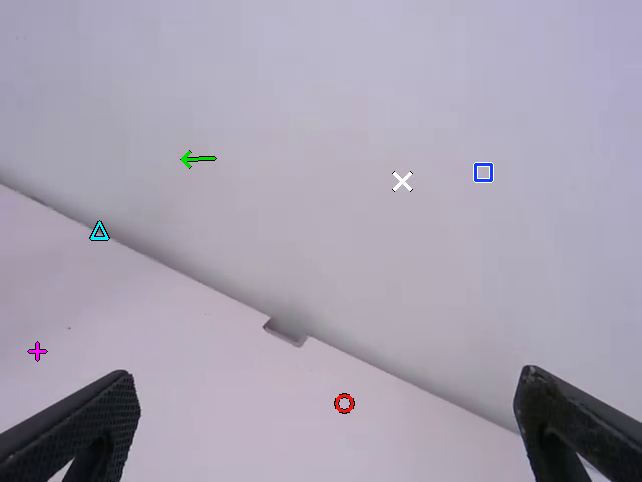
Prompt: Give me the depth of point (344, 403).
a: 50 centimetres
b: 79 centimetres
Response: a

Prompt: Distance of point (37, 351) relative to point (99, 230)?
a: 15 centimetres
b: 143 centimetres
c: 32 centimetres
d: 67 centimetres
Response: c

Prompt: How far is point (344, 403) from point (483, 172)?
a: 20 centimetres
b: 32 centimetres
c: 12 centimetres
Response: b

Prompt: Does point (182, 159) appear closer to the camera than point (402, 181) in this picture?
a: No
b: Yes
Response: a

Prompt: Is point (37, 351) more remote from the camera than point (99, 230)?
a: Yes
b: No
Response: b

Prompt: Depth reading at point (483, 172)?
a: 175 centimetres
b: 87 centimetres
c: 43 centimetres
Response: c

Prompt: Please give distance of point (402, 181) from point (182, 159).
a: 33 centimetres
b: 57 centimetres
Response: a

